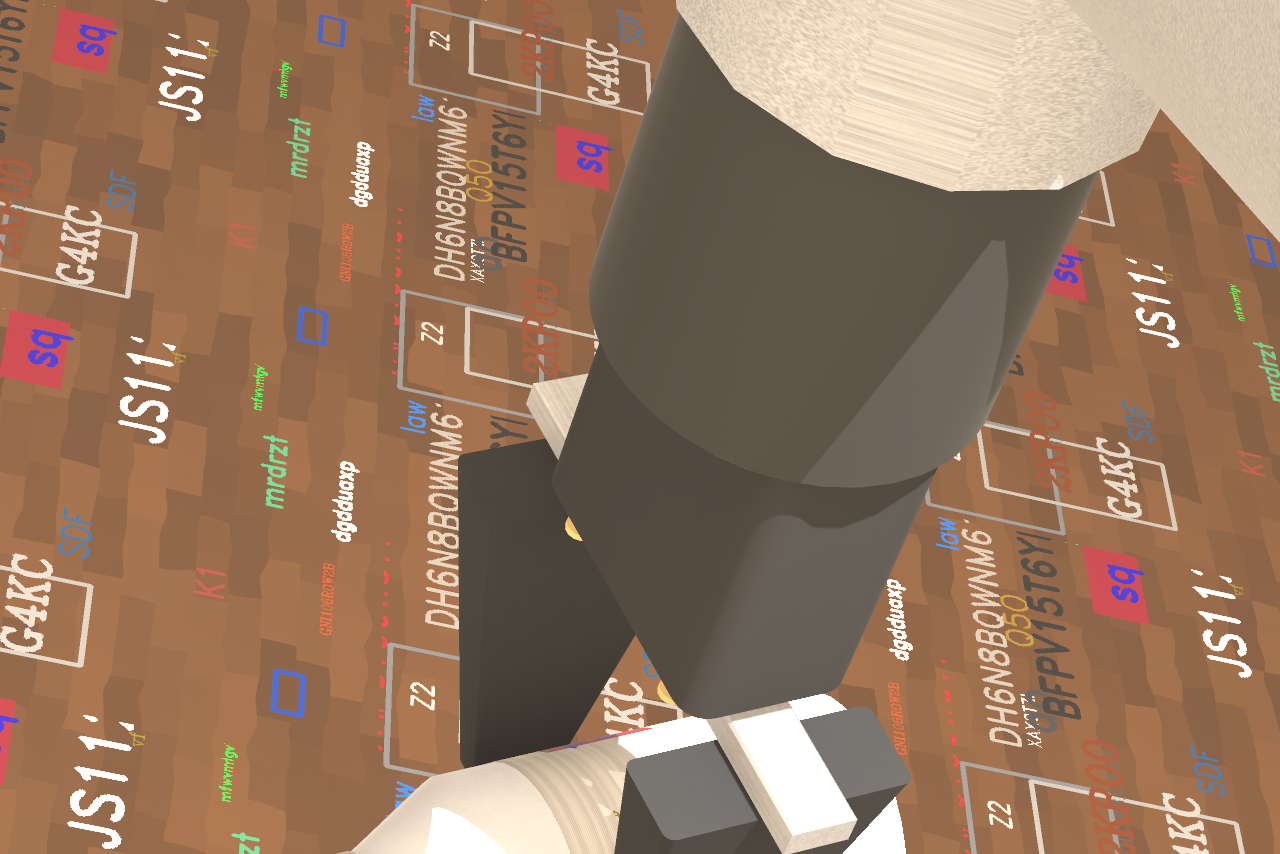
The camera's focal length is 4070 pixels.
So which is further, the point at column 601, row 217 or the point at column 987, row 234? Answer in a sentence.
The point at column 601, row 217 sits farther back.
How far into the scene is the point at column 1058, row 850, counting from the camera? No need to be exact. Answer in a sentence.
The camera is 8 feet from the point at column 1058, row 850.
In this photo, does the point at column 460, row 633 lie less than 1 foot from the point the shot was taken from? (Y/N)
N
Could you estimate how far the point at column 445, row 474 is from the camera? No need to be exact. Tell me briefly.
Approximately 9 feet.
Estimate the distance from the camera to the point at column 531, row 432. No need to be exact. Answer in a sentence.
The point at column 531, row 432 sits about 9 feet away.
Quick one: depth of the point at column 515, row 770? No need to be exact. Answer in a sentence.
I'd say 2 feet.
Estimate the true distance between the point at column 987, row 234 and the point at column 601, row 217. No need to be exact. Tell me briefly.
~8 feet
